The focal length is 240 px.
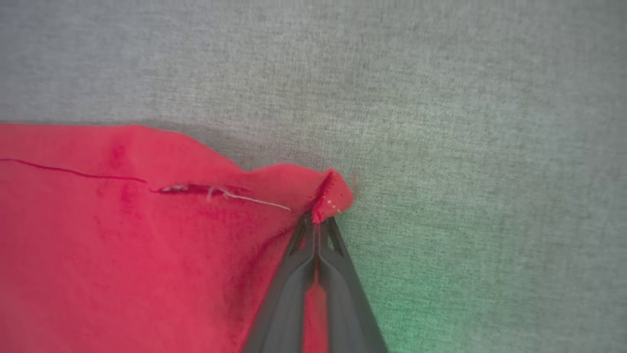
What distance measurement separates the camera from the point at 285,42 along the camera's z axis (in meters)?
0.117

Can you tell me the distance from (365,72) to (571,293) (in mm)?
137

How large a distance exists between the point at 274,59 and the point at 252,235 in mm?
83

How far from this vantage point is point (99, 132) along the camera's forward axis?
111mm

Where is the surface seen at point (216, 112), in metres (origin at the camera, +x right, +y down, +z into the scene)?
(-0.046, -0.031, 0.115)

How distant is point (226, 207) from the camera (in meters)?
0.105

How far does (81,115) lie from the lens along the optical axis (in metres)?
0.120

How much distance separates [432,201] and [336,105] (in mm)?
61

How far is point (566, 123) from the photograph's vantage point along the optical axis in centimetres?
10.6

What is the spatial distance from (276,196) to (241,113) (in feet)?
0.146

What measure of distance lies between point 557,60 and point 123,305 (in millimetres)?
237

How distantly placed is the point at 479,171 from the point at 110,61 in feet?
0.626

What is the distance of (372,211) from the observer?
107 mm

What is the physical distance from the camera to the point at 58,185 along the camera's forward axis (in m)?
0.112

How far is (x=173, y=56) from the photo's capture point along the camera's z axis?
0.119 m

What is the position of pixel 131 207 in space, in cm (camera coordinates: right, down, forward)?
(-8.4, 1.4, 10.9)

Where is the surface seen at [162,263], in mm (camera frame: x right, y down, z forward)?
(-67, 39, 107)

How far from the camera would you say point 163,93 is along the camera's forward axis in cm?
11.8
